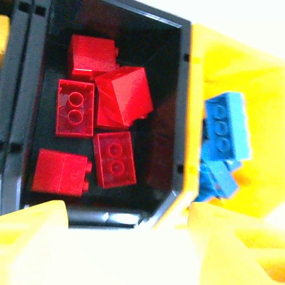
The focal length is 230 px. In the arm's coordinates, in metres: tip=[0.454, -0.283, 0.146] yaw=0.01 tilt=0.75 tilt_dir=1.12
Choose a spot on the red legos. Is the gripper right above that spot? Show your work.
Red legos: pixel (114, 160)
Where the gripper would land: (80, 194)
Gap right in the picture ≈ 0.032 m
Gap up in the picture ≈ 0.029 m
Picture right, in the arm's axes = (cos(yaw), sin(yaw)) = (cos(0.01), sin(0.01)) = (1.000, 0.010)
Picture up, in the arm's axes = (-sin(yaw), cos(yaw)) = (-0.010, 1.000)
Move = gap right · picture right + gap up · picture up = 0.032 · (1.000, 0.010) + 0.029 · (-0.010, 1.000) = (0.032, 0.029) m
New position = tip + move = (0.454, -0.283) + (0.032, 0.029) = (0.486, -0.254) m
Distance to move = √(0.032² + 0.029²) = 0.043 m
Lined up (within 0.02 m)? 0.043 ≥ 0.02, so no
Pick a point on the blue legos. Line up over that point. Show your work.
Blue legos: pixel (224, 127)
Where the gripper would land: (80, 194)
Gap right in the picture ≈ 0.129 m
Gap up in the picture ≈ 0.061 m
Picture right, in the arm's axes = (cos(yaw), sin(yaw)) = (cos(0.01), sin(0.01)) = (1.000, 0.010)
Picture up, in the arm's axes = (-sin(yaw), cos(yaw)) = (-0.010, 1.000)
Move = gap right · picture right + gap up · picture up = 0.129 · (1.000, 0.010) + 0.061 · (-0.010, 1.000) = (0.128, 0.062) m
New position = tip + move = (0.454, -0.283) + (0.128, 0.062) = (0.582, -0.221) m
Distance to move = √(0.128² + 0.062²) = 0.142 m
Lined up before moving (within 0.02 m)? 0.142 ≥ 0.02, so no
